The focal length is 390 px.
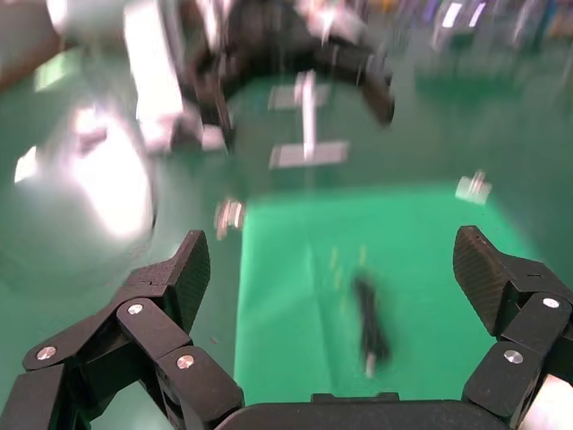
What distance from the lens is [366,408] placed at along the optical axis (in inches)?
2.70

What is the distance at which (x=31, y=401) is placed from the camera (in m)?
0.08

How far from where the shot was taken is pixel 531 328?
87 mm

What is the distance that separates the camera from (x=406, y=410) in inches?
2.68

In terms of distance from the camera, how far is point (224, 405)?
2.88 inches

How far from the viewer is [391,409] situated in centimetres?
6.8

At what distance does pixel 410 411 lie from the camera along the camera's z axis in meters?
0.07

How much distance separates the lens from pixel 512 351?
0.08m

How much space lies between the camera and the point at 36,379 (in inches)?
3.18

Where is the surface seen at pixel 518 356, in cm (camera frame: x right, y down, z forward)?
(4.8, 2.9, 7.8)

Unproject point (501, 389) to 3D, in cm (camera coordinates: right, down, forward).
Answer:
(4.0, 3.3, 7.0)
